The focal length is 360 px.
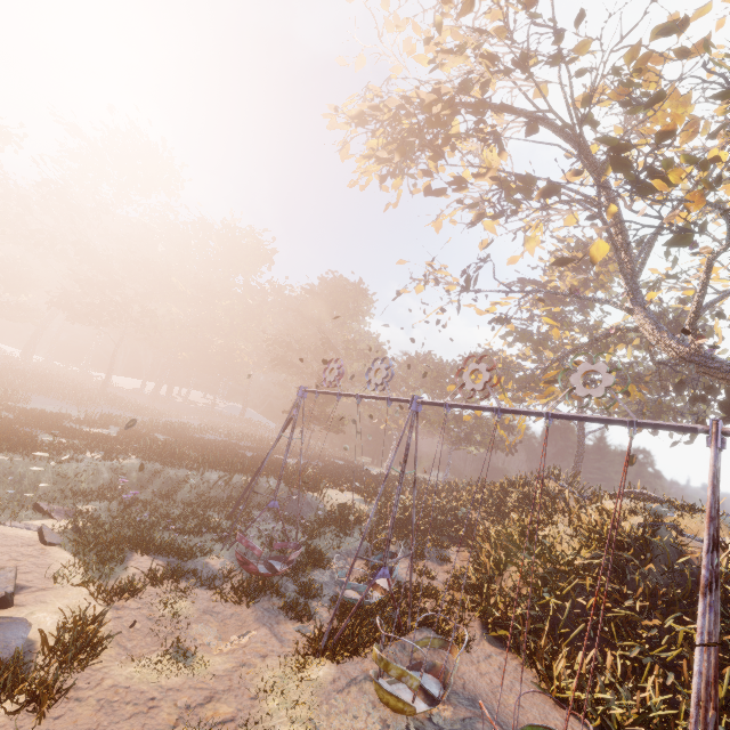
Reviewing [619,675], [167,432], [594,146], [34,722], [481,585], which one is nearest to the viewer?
[34,722]

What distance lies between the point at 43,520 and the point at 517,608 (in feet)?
50.2

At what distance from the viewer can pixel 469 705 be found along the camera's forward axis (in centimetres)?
788

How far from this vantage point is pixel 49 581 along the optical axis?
8492 mm

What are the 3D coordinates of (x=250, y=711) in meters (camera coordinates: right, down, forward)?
(-1.93, 5.82, 6.14)

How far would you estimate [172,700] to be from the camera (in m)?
5.98

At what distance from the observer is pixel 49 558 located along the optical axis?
31.1 feet

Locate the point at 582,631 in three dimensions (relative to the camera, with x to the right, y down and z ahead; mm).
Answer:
(6288, 7707, 10562)

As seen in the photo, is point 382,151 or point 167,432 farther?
point 167,432

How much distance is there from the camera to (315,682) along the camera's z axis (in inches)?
282

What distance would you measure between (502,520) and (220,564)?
15.6 meters

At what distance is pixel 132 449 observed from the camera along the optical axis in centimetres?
2020

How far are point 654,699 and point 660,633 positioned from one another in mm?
2154

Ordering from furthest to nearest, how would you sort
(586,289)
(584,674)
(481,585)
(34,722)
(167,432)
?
(586,289), (167,432), (481,585), (584,674), (34,722)

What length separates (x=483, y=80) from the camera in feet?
52.7

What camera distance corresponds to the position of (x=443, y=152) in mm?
17844

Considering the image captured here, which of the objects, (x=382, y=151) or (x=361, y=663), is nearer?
(x=361, y=663)

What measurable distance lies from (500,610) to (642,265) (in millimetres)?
16505

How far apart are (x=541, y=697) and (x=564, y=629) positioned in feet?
9.30

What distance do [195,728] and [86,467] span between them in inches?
555

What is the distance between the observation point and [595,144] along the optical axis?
17.3 meters

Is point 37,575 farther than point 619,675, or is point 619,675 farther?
point 619,675

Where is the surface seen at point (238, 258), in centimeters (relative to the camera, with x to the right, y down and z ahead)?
(-2201, -1863, 6375)
